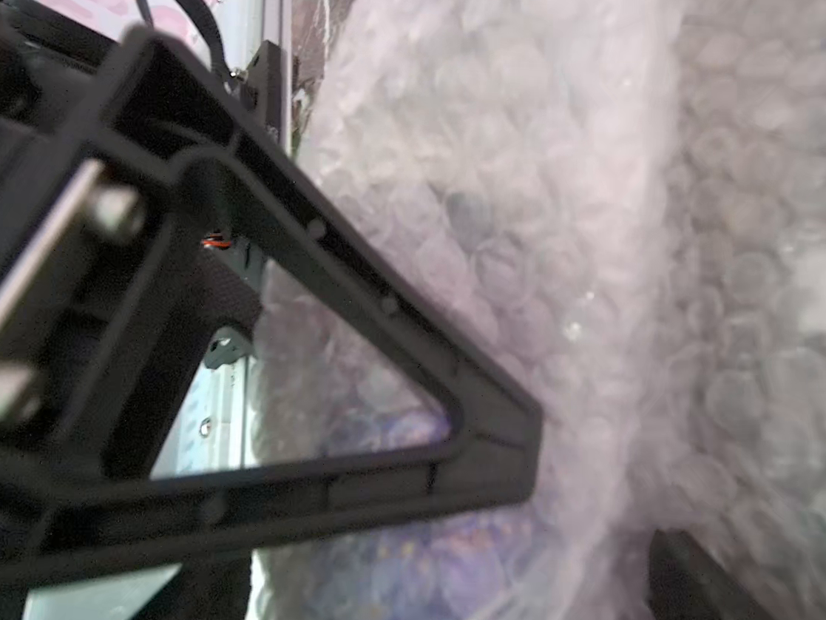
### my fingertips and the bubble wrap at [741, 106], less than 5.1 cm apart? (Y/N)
N

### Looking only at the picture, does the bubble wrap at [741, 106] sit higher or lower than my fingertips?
higher

